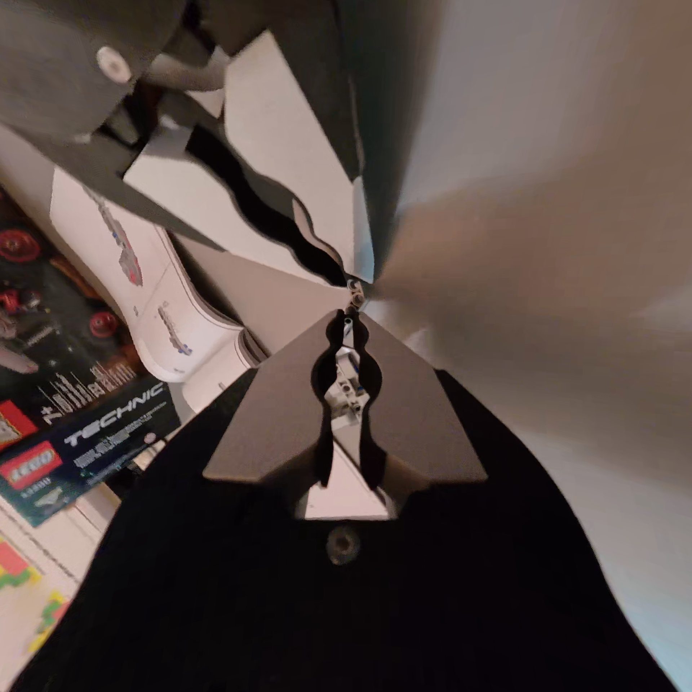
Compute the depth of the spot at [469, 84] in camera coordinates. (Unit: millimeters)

106

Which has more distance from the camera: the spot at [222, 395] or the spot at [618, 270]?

spot at [618, 270]

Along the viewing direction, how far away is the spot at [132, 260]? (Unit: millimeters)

242

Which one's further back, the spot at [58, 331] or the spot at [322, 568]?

spot at [58, 331]

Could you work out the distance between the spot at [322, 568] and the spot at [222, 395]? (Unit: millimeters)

55

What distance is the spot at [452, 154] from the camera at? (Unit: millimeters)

117

